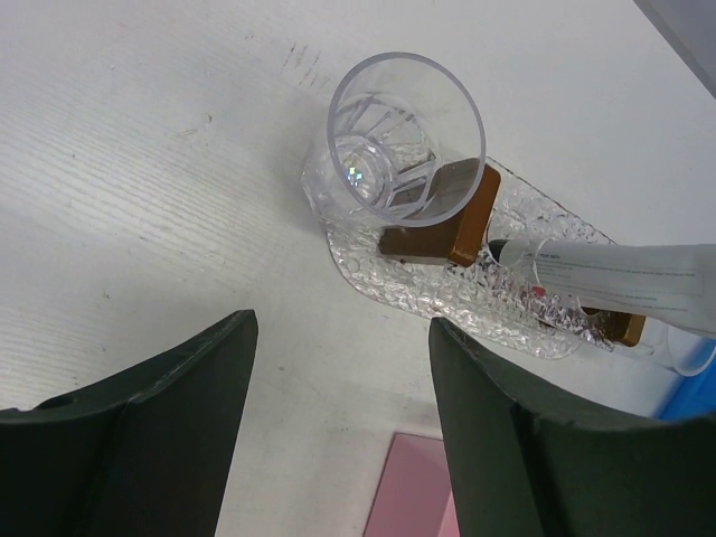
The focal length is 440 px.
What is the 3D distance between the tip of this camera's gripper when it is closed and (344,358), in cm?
16.0

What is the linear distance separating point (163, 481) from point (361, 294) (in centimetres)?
23.0

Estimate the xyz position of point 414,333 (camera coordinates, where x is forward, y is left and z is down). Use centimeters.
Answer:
(32.9, -4.4, 4.5)

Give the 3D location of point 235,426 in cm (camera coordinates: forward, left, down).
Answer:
(13.0, 3.6, 4.5)

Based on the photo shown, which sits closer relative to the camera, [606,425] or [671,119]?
[606,425]

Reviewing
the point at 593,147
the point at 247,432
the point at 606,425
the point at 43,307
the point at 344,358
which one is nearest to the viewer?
the point at 606,425

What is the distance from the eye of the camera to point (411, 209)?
0.26m

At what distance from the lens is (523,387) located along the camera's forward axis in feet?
0.28

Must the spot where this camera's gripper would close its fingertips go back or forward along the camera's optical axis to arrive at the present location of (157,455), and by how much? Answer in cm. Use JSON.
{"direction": "back", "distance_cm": 7.0}

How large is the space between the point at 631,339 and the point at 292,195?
10.32 inches

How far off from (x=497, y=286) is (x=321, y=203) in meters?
0.14

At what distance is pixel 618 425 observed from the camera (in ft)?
0.20

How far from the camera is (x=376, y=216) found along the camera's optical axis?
0.21 meters

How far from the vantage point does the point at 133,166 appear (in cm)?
23.9

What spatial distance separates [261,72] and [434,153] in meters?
0.12

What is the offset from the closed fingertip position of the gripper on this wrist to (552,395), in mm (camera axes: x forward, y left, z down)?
(-69, -41, 5)

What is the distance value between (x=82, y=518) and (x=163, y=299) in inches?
7.91

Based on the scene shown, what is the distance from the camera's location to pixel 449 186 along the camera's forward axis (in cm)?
24.2

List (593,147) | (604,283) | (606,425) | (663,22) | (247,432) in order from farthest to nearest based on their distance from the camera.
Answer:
(663,22) → (593,147) → (247,432) → (604,283) → (606,425)

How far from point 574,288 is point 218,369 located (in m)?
0.23

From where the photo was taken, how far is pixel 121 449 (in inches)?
2.64

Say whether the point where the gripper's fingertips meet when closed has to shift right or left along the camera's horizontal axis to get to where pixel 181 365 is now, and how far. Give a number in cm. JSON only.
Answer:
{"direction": "left", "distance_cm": 3.3}

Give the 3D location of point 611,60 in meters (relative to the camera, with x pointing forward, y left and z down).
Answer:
(0.412, -0.242, -0.201)

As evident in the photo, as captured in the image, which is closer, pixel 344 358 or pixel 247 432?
pixel 247 432

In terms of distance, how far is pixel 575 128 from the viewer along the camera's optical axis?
39.4 cm

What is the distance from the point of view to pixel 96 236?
0.23m

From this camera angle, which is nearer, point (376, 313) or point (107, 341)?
point (107, 341)
